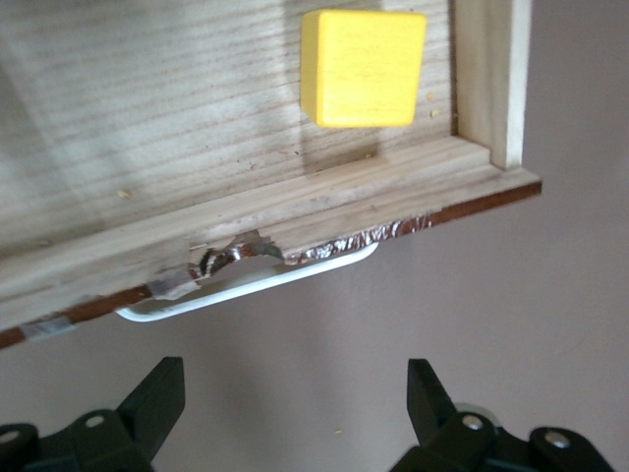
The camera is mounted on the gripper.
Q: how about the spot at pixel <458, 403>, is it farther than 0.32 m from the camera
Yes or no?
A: Yes.
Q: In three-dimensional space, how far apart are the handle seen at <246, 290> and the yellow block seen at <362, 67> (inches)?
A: ~5.7 in
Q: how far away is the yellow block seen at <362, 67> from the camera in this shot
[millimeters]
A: It's roughly 171 mm from the lens.
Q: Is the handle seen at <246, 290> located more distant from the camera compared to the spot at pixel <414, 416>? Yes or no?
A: Yes.
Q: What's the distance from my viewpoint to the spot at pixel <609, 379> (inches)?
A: It's 21.0 in away.
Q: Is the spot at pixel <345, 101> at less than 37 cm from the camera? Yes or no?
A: Yes.
